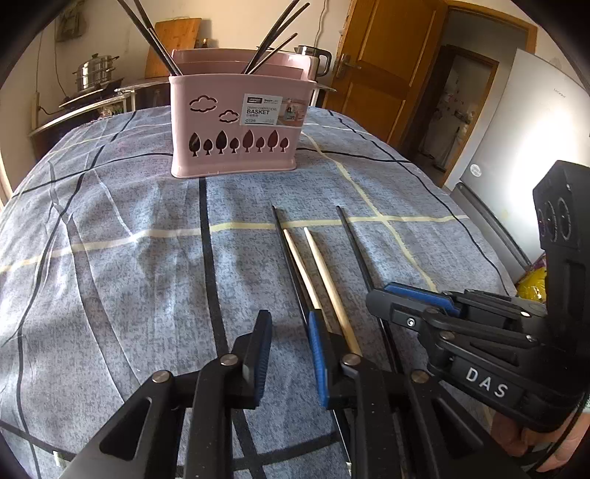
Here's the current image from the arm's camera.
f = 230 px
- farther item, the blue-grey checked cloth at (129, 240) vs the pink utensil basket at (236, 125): pink utensil basket
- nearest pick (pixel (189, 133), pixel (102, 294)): pixel (102, 294)
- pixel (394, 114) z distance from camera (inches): 53.5
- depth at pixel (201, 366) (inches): 4.1
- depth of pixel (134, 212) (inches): 6.3
